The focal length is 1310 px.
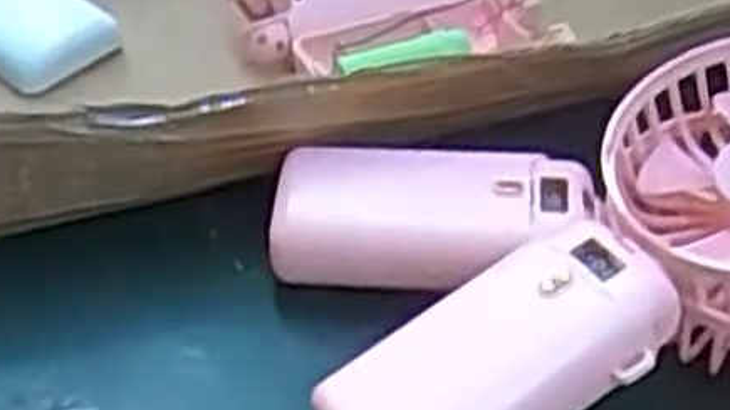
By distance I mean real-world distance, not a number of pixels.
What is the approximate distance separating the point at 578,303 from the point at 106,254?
0.497 ft

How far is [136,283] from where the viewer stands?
399 millimetres

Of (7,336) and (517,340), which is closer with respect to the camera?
(517,340)

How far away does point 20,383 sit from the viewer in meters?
0.37

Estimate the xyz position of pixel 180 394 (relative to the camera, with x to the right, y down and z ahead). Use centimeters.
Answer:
(-5.2, 5.3, 36.6)

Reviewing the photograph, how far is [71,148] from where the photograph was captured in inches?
14.72

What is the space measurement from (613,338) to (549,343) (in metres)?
0.02

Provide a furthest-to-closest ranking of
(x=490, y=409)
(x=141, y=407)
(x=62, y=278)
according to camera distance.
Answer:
1. (x=62, y=278)
2. (x=141, y=407)
3. (x=490, y=409)

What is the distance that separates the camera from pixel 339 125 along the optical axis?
0.40 meters

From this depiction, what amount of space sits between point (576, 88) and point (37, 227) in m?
0.18

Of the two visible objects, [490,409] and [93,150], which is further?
[93,150]

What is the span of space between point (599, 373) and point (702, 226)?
0.214ft

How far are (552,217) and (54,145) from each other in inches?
5.67

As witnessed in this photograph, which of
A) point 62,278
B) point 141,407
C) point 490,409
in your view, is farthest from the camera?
point 62,278

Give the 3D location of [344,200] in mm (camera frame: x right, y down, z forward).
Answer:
(-6, -1, 389)

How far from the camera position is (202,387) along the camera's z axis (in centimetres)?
36.9

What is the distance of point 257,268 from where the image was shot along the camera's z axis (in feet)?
1.32

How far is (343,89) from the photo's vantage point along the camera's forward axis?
1.281 ft

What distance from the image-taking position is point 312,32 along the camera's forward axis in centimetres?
46.2

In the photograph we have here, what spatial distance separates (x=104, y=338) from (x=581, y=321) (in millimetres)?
140

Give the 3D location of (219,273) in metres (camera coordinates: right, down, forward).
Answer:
(-0.045, 0.021, 0.402)

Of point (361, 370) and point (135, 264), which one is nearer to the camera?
point (361, 370)

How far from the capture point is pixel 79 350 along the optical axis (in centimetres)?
38.0
